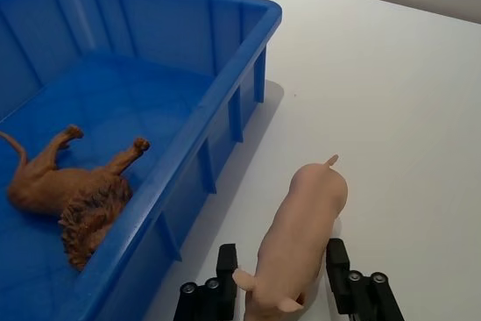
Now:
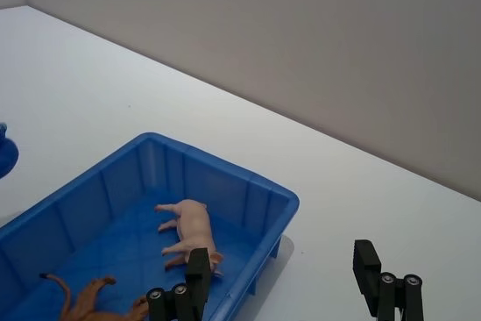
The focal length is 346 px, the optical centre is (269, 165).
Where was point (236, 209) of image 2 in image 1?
[202, 50]
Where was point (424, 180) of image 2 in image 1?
[425, 13]
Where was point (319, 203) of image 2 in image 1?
[305, 46]
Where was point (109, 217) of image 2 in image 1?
[36, 82]
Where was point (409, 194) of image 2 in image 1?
[411, 27]
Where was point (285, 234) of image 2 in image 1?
[269, 80]
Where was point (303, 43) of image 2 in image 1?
out of view
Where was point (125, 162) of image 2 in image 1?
out of view
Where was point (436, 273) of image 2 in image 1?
[457, 97]
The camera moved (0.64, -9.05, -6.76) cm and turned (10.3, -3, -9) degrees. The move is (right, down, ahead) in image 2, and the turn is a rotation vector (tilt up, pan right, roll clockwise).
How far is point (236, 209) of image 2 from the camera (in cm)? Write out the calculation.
Match in image 1: (202, 50)
Lens distortion: small
With the camera's turn undone = (202, 50) rotated by (-10.3, 3, 9) degrees = (236, 109)
Disparity in y = 109 − 209 = -100 px
Pixels from centre = 109 − 165 = -56 px
Depth = (focal length × move down − pixels from centre × move ahead) / disparity = (346 × (-9.05) − (-56) × (-6.76)) / (-100) = (-3131.3 − 378.56) / (-100) = -3509.86 / (-100) = 35.1 cm
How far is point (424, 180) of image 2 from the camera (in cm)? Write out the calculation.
Match in image 1: (425, 13)
Lens distortion: small
With the camera's turn undone = (425, 13) rotated by (-10.3, 3, 9) degrees = (455, 106)
Disparity in y = 106 − 180 = -74 px
Pixels from centre = 106 − 165 = -59 px
Depth = (focal length × move down − pixels from centre × move ahead) / disparity = (346 × (-9.05) − (-59) × (-6.76)) / (-74) = (-3131.3 − 398.84) / (-74) = -3530.14 / (-74) = 47.7 cm
